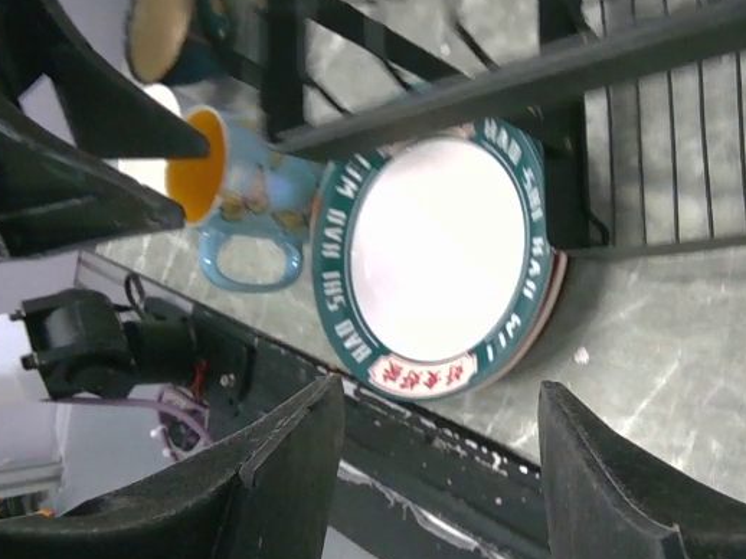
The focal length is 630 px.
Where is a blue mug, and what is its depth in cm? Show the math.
Position in the image: (246, 189)
Edges: (219, 287), (254, 126)
Span in pixels = √((254 - 219)² + (287 - 126)²) = 165 px
Real span ≈ 11.8 cm
Distance from the camera = focal length × real span / span in pixels = 630 × 11.8 / 165 = 45.1 cm
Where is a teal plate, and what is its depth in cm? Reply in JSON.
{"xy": [412, 381], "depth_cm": 40.5}
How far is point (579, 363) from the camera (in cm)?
38.2
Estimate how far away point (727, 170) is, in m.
0.333
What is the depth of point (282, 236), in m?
0.484
